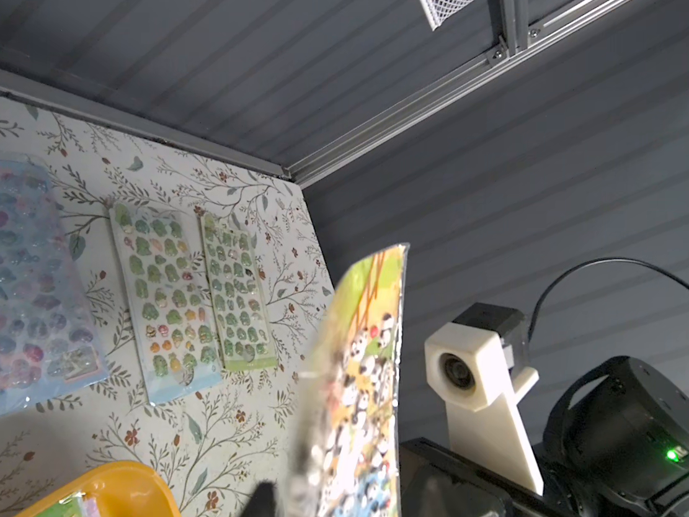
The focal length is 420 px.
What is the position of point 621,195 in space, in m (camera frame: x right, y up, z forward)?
(0.429, 0.092, 0.645)

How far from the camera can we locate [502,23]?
2.064 feet

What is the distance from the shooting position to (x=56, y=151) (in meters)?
0.398

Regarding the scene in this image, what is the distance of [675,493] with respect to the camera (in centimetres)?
22.9

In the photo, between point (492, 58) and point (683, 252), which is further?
point (492, 58)

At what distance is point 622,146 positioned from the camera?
0.644 meters

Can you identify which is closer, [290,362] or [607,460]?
[607,460]

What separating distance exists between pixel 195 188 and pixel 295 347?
0.255 metres

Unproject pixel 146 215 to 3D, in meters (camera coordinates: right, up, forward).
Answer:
(-0.221, 0.044, 0.465)

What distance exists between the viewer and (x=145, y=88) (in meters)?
0.497

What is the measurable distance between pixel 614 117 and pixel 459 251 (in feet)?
0.999

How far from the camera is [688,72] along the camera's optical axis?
2.001ft

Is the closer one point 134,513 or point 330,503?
point 330,503

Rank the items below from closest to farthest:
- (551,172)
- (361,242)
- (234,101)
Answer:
(234,101) < (551,172) < (361,242)

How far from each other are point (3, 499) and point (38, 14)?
1.188 feet

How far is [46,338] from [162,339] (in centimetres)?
11.0

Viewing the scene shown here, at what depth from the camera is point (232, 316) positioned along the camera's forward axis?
52.9cm

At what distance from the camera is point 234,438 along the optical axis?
463 mm

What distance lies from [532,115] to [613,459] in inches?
23.51

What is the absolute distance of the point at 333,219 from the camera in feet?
2.781

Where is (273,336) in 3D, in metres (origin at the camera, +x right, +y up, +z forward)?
(-0.101, -0.104, 0.590)

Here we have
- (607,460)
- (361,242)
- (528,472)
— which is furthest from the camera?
(361,242)

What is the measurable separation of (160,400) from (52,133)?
10.19 inches
